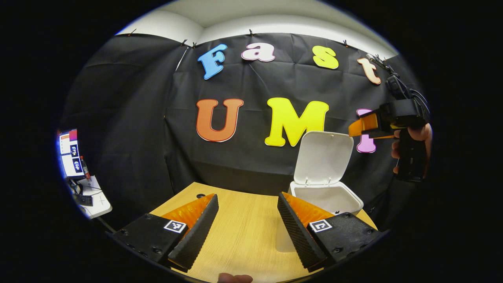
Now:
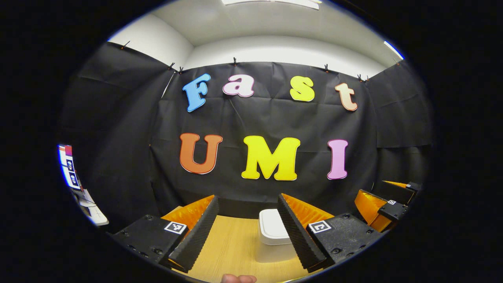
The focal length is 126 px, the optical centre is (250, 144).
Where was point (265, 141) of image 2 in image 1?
[291, 104]
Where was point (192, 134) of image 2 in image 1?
[210, 100]
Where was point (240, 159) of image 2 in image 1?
[264, 124]
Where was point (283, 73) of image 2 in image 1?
[303, 42]
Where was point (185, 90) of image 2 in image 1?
[200, 60]
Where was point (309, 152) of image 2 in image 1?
[338, 119]
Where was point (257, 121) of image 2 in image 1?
[281, 84]
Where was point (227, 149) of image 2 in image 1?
[249, 112]
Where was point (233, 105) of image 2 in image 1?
[254, 69]
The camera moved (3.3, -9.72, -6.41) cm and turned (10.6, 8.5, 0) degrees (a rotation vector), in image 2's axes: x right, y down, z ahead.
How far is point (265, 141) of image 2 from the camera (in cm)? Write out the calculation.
In image 1: (291, 104)
Lens distortion: too large to triangulate
Depth ~ 75.0 cm
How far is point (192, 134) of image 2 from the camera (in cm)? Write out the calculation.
In image 1: (210, 100)
Lens distortion: too large to triangulate
Depth ~ 74.4 cm
